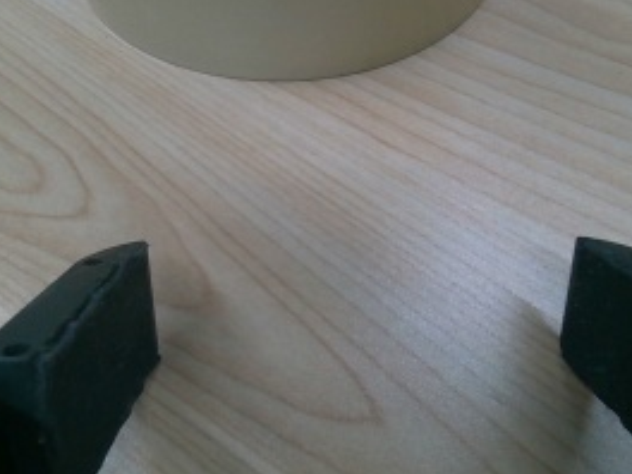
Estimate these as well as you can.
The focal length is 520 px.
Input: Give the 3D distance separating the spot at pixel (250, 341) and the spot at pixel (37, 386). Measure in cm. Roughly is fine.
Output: Approximately 5 cm
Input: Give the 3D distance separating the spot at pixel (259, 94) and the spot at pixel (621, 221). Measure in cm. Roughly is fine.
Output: Approximately 9 cm
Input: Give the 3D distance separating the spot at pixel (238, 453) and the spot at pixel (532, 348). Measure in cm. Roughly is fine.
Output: Approximately 6 cm
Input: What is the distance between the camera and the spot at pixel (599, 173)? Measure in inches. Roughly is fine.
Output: Approximately 5 in
